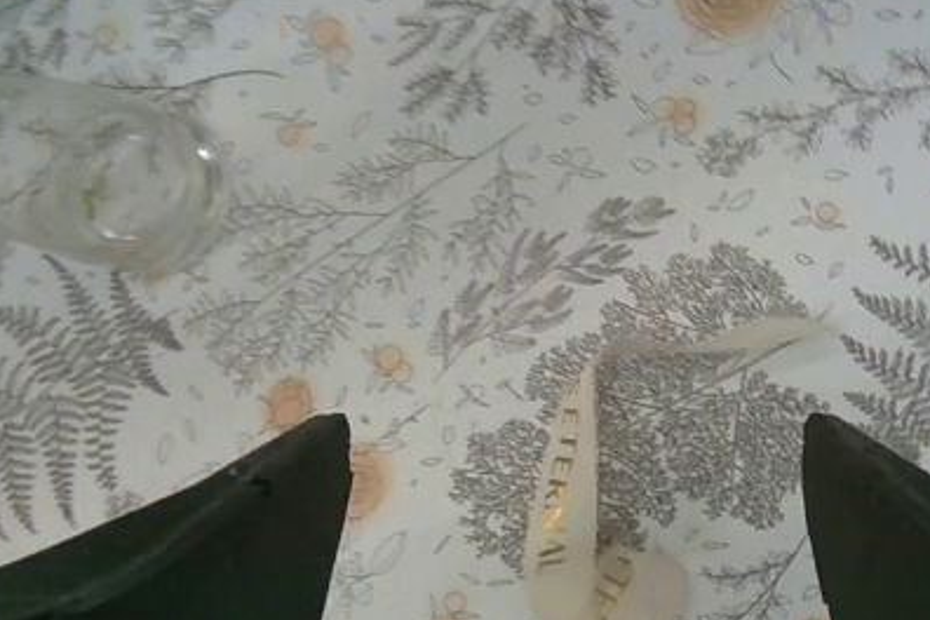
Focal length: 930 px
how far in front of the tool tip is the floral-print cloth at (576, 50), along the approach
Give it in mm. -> 226 millimeters
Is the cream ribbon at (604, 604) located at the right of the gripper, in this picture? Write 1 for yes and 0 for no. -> 1
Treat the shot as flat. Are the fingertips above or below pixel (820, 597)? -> above
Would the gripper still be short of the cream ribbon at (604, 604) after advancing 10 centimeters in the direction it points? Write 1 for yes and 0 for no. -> 0
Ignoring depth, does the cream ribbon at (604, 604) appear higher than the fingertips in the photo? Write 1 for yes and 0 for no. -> 0
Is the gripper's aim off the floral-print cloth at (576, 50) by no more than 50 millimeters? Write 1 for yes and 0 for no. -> 0
